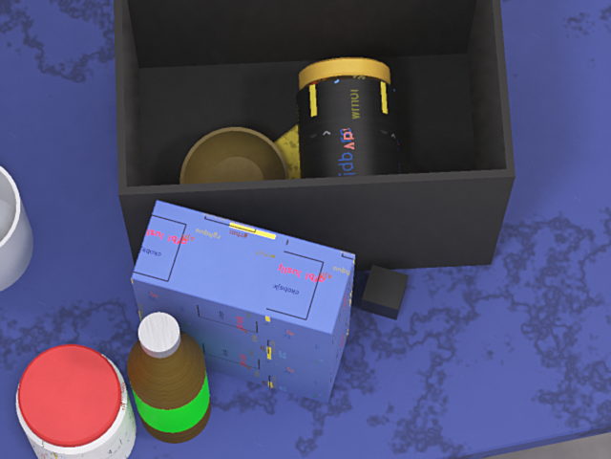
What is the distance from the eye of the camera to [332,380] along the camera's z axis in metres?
1.815

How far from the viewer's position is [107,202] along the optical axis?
1.893 metres

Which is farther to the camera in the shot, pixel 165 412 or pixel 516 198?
pixel 516 198

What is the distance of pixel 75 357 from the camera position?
5.625 ft

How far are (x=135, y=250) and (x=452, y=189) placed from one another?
0.900ft

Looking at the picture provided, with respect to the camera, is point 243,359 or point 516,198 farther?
point 516,198

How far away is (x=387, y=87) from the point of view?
71.48 inches

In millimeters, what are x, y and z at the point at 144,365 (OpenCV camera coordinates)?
(-122, 103, 1668)

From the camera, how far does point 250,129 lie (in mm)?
1849

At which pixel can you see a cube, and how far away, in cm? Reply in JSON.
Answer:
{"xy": [384, 292], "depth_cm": 183.6}

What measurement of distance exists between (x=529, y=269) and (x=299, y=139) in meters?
0.230

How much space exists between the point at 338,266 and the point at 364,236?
13.7 cm

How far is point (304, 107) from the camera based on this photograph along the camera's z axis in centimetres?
181.4

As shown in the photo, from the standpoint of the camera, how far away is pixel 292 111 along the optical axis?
1.917m

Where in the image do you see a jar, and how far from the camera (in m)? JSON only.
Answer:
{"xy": [347, 120], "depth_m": 1.791}

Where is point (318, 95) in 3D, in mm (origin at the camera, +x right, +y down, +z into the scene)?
(11, -110, 1803)

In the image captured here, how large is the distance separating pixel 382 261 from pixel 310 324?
226mm

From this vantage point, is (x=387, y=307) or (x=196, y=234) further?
(x=387, y=307)

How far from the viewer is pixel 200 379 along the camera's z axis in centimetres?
169.9
